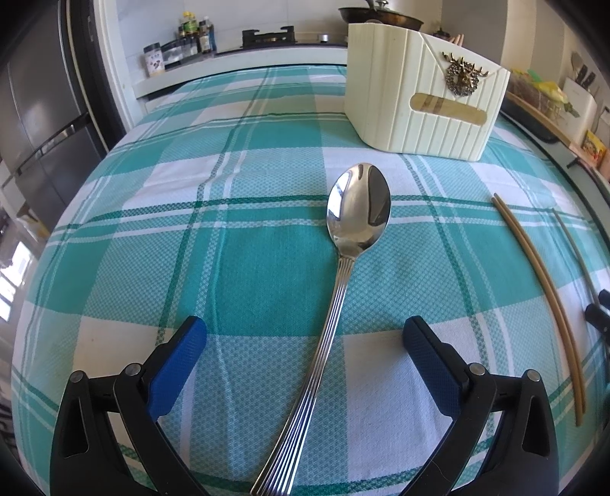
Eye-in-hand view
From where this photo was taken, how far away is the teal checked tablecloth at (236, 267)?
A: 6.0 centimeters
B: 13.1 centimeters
B
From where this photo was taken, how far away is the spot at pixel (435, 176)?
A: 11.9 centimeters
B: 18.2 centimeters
B
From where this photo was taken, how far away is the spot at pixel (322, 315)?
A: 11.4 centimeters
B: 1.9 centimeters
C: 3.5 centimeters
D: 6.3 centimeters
A
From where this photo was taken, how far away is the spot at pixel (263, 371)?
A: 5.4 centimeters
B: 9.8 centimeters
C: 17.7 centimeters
B
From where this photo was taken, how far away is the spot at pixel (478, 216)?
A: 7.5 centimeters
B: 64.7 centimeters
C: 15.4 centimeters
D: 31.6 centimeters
C
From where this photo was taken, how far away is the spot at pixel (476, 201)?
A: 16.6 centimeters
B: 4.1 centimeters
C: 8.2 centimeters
A
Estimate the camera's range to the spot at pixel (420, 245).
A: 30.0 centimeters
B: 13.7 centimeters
B
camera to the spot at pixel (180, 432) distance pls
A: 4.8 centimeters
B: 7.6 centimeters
B
